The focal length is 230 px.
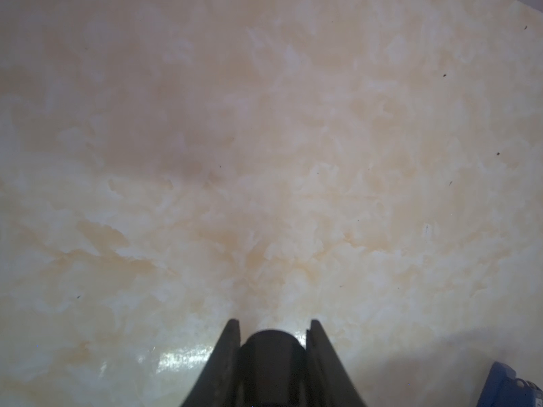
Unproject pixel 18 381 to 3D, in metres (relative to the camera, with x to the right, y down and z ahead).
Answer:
(-0.154, 0.101, 0.139)

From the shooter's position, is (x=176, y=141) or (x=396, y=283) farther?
(x=396, y=283)

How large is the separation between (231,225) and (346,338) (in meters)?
0.143

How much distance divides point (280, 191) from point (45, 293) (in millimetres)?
158

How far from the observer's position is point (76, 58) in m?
0.130

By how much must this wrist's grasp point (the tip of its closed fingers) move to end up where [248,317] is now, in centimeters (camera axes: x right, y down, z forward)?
(-1.8, 3.2, 8.1)

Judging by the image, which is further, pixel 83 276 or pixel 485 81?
pixel 485 81

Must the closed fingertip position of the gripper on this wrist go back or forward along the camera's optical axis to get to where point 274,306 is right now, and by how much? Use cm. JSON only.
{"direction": "forward", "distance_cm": 8.6}

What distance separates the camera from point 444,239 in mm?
224

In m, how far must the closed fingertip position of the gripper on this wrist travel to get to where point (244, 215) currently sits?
0.086

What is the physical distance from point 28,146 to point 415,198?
282mm

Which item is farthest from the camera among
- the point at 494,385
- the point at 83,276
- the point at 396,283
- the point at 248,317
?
the point at 494,385

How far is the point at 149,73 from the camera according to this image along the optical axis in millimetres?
141

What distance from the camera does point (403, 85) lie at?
192mm

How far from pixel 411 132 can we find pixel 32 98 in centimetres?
26.7

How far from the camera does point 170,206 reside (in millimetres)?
152

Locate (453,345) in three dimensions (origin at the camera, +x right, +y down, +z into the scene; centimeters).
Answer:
(19.7, 14.3, 24.5)

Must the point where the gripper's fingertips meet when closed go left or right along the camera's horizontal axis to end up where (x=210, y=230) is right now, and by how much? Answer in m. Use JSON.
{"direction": "left", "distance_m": 0.043}

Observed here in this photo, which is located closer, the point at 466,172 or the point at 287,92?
the point at 287,92

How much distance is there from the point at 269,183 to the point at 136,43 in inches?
4.54

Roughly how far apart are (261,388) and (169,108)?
147mm

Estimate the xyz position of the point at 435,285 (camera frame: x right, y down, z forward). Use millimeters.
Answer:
(164, 76, 227)

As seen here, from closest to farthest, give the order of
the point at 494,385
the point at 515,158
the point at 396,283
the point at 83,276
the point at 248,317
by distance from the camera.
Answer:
the point at 83,276 → the point at 248,317 → the point at 396,283 → the point at 515,158 → the point at 494,385

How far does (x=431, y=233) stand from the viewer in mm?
218

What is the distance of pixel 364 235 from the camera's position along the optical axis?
19.7cm

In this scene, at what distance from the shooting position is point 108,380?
15.3 centimetres

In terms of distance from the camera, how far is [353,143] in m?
0.185
